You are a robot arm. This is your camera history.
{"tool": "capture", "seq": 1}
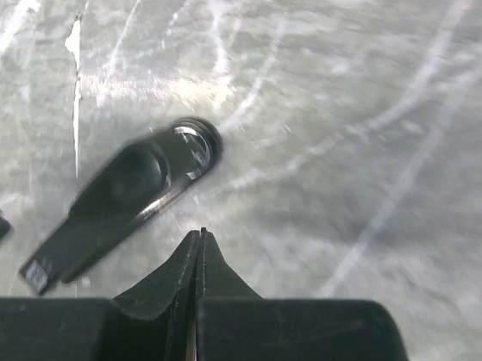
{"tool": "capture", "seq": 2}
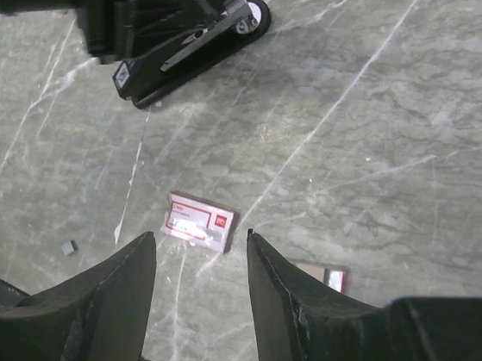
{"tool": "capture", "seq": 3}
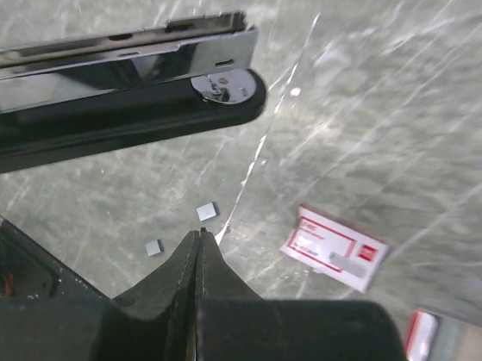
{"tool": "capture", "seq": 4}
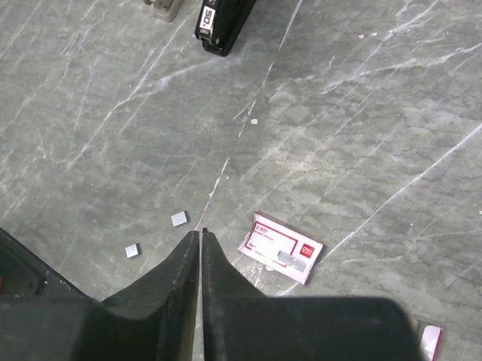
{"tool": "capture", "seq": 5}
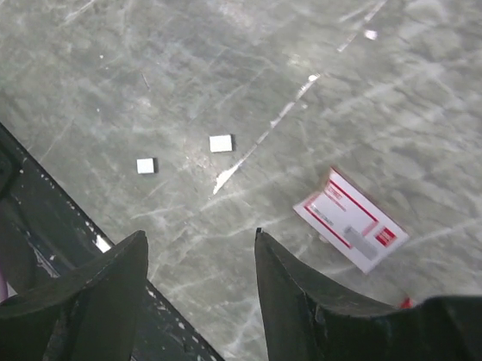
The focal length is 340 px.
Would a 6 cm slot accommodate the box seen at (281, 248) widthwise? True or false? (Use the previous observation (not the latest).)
True.
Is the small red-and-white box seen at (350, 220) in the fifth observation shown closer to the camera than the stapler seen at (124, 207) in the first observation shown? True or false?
False.
